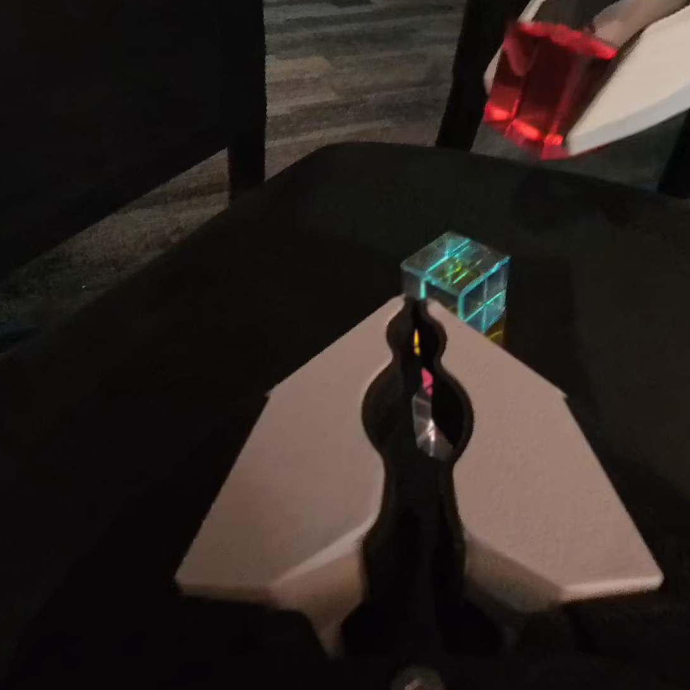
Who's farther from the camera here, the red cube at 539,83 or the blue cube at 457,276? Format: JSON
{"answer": "blue cube"}
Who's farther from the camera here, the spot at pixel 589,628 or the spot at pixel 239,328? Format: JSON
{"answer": "spot at pixel 239,328"}
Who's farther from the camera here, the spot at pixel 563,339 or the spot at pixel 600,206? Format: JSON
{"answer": "spot at pixel 600,206"}
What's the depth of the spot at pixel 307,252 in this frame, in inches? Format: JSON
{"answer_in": 14.0}
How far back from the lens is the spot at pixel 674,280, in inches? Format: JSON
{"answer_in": 11.7}
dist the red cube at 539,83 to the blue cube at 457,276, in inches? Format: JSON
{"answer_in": 2.1}
